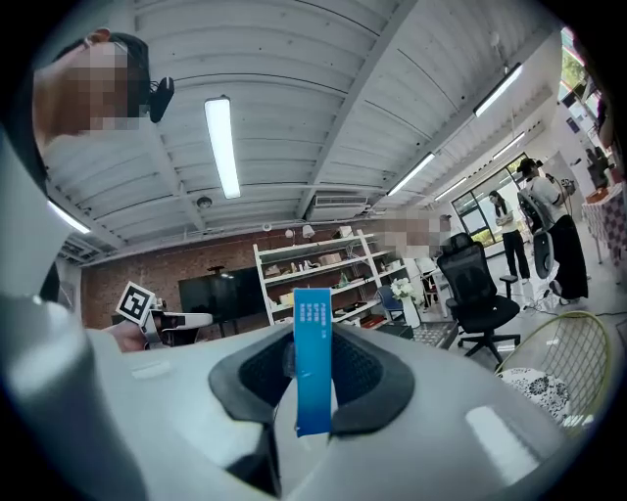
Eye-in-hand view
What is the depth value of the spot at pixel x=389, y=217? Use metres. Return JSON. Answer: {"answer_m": 3.987}
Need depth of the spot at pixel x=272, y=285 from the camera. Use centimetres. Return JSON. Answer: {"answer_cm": 259.4}
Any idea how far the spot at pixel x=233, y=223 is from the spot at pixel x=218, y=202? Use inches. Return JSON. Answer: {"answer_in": 29.9}
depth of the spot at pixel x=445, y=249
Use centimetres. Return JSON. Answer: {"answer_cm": 121.6}
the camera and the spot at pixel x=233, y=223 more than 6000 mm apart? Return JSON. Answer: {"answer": false}
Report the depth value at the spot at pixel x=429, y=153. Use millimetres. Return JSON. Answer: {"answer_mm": 1794}
